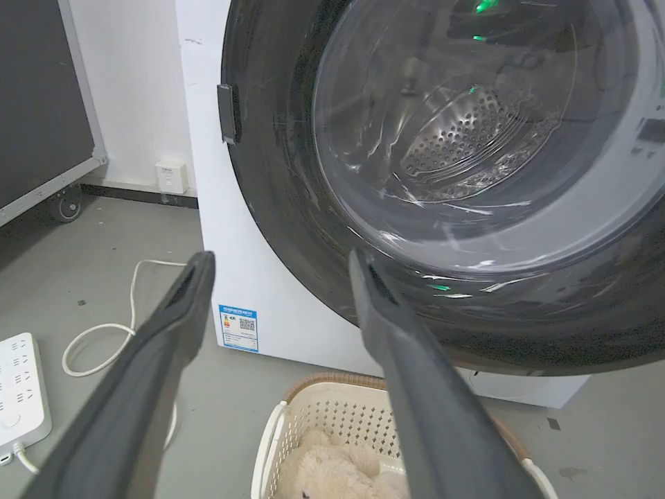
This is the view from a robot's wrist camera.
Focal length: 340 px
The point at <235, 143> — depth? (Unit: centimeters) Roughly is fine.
36 centimeters
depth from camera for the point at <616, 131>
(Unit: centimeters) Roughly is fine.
37 centimeters
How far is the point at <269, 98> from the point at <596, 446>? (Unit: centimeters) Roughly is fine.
73 centimeters
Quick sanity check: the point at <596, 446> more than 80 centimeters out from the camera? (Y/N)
N
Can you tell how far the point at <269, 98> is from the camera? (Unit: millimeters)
347 millimeters
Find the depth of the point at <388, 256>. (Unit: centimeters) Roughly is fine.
44 centimeters
